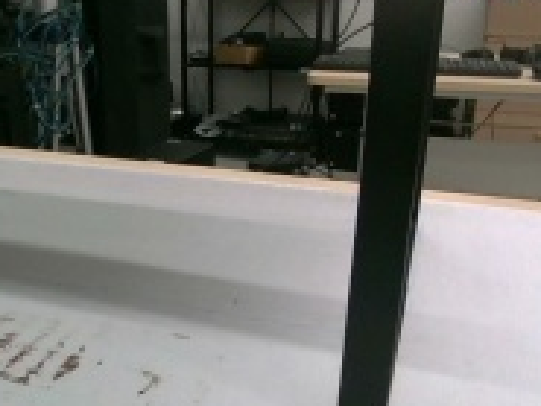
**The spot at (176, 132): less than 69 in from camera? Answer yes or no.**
No.

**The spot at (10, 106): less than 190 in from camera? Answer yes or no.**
Yes.

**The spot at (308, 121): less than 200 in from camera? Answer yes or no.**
Yes.

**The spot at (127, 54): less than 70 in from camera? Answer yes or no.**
No.

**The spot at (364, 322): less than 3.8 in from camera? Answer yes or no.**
No.

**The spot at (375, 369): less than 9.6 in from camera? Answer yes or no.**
Yes.

